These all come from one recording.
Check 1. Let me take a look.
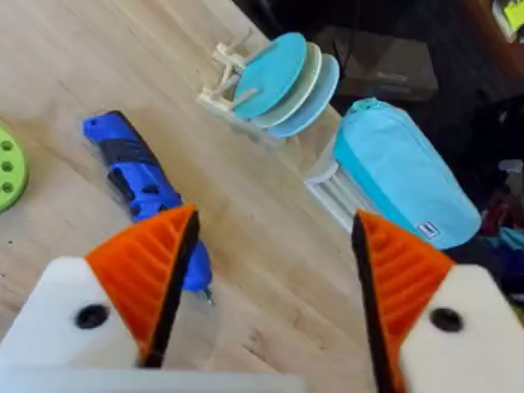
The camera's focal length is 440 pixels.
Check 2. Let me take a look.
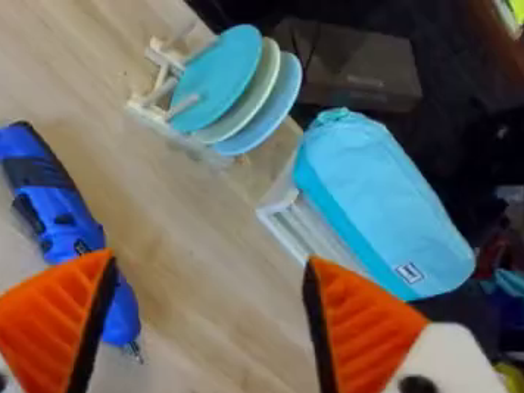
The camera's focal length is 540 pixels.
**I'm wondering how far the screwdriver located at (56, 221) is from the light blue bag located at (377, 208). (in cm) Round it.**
31 centimetres

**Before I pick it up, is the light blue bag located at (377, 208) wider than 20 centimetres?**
no

